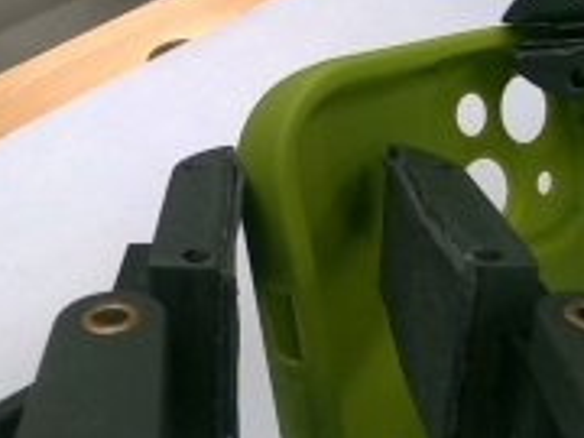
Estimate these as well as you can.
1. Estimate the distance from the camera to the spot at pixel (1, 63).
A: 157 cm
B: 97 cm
A
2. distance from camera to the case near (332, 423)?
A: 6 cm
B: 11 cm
B
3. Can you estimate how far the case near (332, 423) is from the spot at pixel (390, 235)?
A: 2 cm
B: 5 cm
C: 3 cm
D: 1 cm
C
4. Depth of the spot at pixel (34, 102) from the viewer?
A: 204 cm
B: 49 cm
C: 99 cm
B
